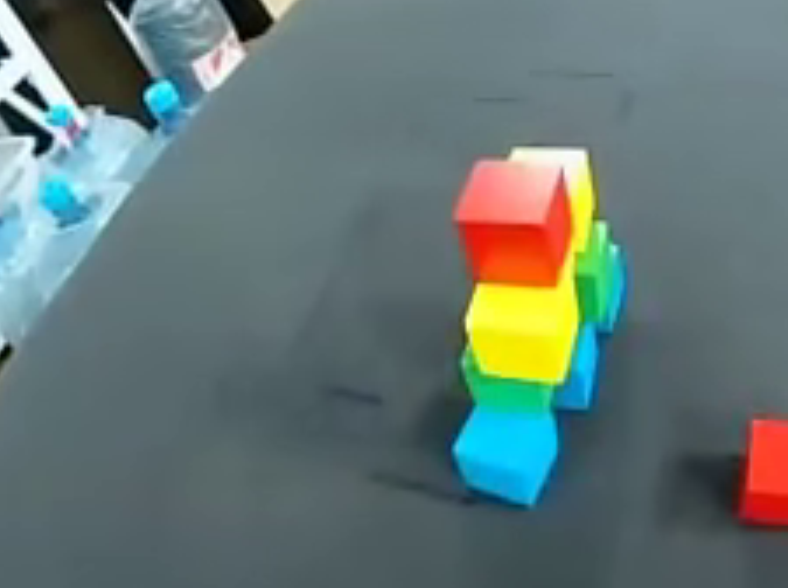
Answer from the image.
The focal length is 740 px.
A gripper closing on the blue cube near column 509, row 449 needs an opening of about 4.0 centimeters.
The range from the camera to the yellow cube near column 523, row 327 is 23.5 centimeters.
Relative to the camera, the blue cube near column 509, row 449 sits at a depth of 27.4 centimeters.
